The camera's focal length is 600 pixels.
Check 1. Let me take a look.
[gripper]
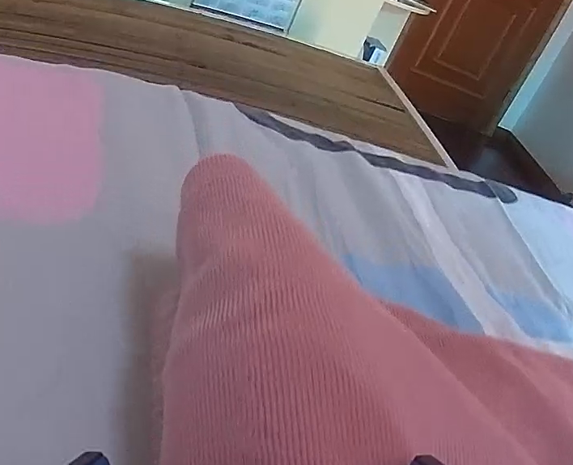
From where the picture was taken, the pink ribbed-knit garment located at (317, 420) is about 13.8 centimeters away.
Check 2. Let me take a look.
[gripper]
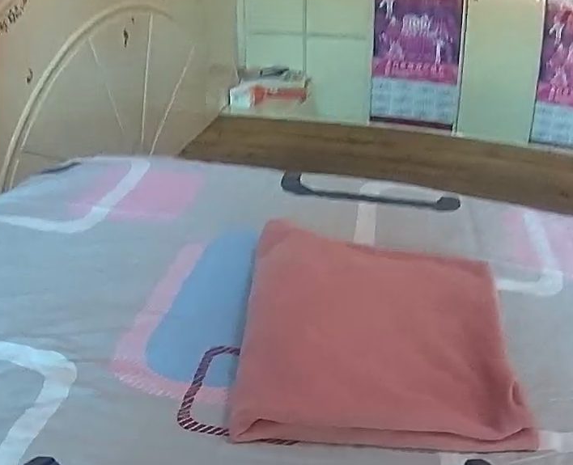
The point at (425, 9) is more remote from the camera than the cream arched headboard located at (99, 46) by 108.0 centimeters.
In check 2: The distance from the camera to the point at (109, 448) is 43.1 centimeters.
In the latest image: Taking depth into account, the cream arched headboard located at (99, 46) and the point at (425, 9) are 162.5 centimeters apart.
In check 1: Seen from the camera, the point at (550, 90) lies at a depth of 326.5 centimeters.
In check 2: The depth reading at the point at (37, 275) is 64.7 centimeters.
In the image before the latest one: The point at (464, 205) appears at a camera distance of 43.8 centimeters.
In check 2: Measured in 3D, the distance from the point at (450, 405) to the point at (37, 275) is 46.9 centimeters.
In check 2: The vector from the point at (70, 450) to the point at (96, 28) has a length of 124.7 centimeters.
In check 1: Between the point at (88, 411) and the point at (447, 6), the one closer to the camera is the point at (88, 411).
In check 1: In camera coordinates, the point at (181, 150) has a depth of 34.5 centimeters.
